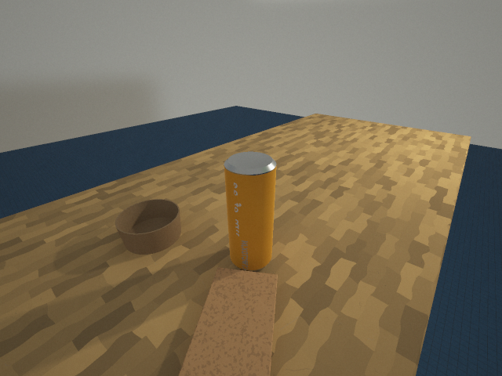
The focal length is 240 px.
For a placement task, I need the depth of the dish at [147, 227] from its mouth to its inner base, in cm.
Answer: 3.1 centimeters.
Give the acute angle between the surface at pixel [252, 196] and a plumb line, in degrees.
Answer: 0°.
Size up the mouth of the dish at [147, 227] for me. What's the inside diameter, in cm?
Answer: 7.9 centimeters.
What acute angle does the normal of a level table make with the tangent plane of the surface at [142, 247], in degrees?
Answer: 5°.
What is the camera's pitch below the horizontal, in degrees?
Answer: 29°.
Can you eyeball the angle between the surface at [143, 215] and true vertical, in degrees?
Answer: 5°.
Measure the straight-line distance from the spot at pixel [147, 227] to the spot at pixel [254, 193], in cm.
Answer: 20.5 centimeters.
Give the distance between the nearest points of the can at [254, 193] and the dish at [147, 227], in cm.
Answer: 7.9 centimeters.
